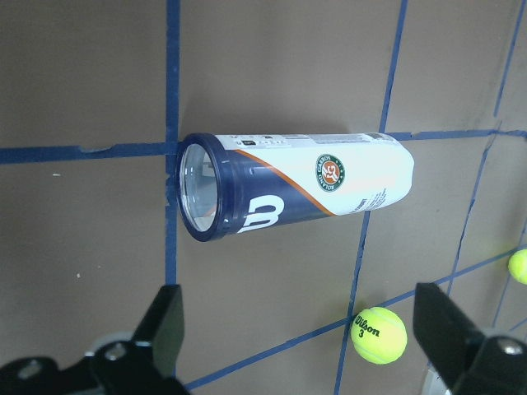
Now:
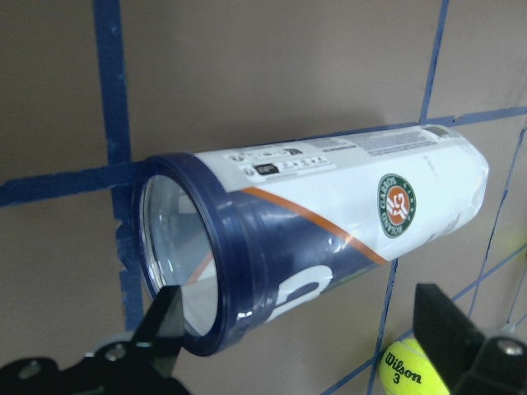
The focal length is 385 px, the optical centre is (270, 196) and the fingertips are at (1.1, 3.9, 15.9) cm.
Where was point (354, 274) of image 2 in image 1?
[305, 213]
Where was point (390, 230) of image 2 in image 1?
[325, 186]
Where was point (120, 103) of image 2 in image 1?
[175, 108]
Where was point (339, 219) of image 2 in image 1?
[288, 172]
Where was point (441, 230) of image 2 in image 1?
[372, 199]
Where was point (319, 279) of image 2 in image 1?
[276, 204]
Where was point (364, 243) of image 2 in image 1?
[305, 189]
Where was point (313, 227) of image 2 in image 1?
[271, 173]
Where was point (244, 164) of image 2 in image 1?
[237, 139]
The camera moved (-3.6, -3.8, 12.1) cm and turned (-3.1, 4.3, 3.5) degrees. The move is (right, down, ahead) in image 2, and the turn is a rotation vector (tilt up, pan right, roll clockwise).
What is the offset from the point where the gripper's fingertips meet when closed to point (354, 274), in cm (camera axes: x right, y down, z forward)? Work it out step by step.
Same point in image 1: (305, 213)
Lens distortion: small
Corrected for the turn = (305, 213) rotated by (3.1, -4.3, -3.5) degrees = (276, 191)
Parallax in y = 191 - 274 = -83 px
Pixels from centre = 191 - 196 = -5 px
Depth = (focal length · move down - pixels from centre · move ahead) / parallax = (385 · (-3.8) - (-5) · 12.1) / (-83) = (-1463 - (-60.5)) / (-83) = -1402.5 / (-83) = 16.9 cm
Right of the camera = (x - centre x) · depth / focal length = (354 - 270) · 16.9 / 385 = 3.7 cm
Down from the camera = (y - centre y) · depth / focal length = (274 - 196) · 16.9 / 385 = 3.4 cm
From the fingertips = (right, down, depth) - fingertips = (3.7, 3.4, 16.9) - (1.1, 3.9, 15.9) = (2.6, -0.5, 1.0) cm
Is that point where the fingertips would close? maybe
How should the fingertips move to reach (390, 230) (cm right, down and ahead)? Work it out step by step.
Same point in image 1: (325, 186)
Lens distortion: small
Corrected for the turn = (325, 186) rotated by (3.1, -4.3, -3.5) degrees = (295, 163)
Parallax in x = 295 - 390 = -95 px
Pixels from centre = 295 - 270 = 25 px
Depth = (focal length · move right - pixels from centre · move ahead) / parallax = (385 · (-3.6) - 25 · 12.1) / (-95) = (-1386 - 302.5) / (-95) = -1688.5 / (-95) = 17.8 cm
Right of the camera = (x - centre x) · depth / focal length = (390 - 270) · 17.8 / 385 = 5.5 cm
Down from the camera = (y - centre y) · depth / focal length = (230 - 196) · 17.8 / 385 = 1.6 cm
From the fingertips = (right, down, depth) - fingertips = (5.5, 1.6, 17.8) - (1.1, 3.9, 15.9) = (4.4, -2.3, 1.9) cm
Is that point where the fingertips would close? no
